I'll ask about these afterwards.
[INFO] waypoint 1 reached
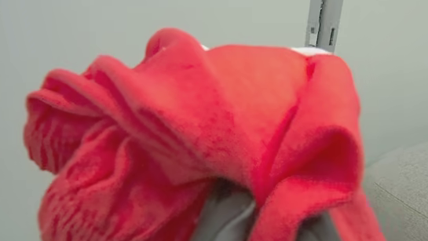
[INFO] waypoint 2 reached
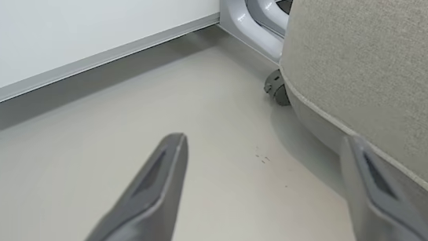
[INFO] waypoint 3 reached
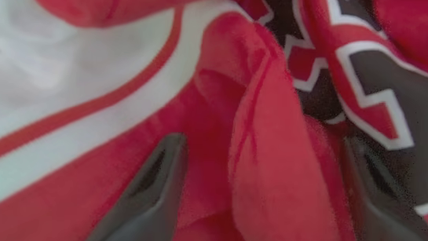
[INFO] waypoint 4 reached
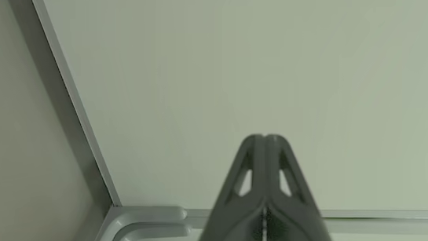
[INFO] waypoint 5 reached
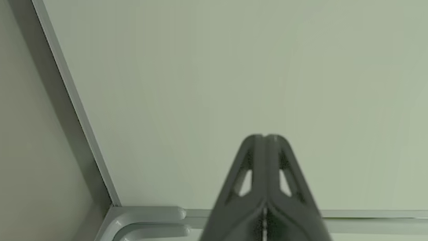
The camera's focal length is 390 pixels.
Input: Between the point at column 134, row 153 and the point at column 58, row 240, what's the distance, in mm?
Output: about 246 mm
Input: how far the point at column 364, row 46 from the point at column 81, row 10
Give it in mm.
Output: about 486 mm
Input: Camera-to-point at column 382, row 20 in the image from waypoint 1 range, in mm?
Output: about 803 mm
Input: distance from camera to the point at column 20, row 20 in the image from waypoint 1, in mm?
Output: about 514 mm
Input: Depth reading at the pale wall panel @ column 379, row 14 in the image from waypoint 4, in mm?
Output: about 590 mm
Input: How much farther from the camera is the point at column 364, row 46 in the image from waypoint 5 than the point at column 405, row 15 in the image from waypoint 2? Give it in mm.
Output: 309 mm
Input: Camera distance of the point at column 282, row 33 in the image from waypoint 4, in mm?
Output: about 641 mm
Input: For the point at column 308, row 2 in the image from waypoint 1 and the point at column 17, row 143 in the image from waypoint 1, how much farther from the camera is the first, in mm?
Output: about 135 mm
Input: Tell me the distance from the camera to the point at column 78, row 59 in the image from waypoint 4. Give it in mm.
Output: about 737 mm
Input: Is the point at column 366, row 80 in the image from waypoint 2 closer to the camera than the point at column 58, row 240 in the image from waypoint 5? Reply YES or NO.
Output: YES
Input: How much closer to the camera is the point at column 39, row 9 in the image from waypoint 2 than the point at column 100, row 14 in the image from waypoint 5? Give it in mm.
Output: 197 mm
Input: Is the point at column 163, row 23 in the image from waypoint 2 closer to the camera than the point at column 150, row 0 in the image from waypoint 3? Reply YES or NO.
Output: NO
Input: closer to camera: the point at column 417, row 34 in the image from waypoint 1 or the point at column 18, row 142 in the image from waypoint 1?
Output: the point at column 18, row 142 in the image from waypoint 1
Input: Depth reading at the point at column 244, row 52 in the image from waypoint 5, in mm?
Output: about 673 mm
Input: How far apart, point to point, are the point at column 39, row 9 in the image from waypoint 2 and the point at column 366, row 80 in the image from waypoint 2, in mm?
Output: about 387 mm
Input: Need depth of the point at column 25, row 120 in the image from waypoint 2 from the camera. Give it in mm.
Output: about 573 mm
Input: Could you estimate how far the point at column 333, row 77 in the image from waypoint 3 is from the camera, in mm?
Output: about 92 mm
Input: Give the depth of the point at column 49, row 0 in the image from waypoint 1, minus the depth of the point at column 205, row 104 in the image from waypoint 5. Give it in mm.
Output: -230 mm
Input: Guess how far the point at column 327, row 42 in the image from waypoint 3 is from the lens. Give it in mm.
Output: about 91 mm
